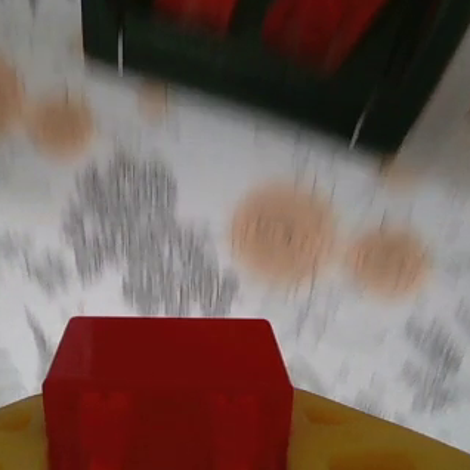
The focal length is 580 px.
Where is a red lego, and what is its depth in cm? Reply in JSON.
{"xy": [167, 414], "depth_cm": 7.0}
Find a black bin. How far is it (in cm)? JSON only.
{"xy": [256, 87], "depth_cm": 20.1}
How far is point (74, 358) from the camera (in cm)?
7.7
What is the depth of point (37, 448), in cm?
7.2
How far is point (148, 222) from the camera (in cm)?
24.5
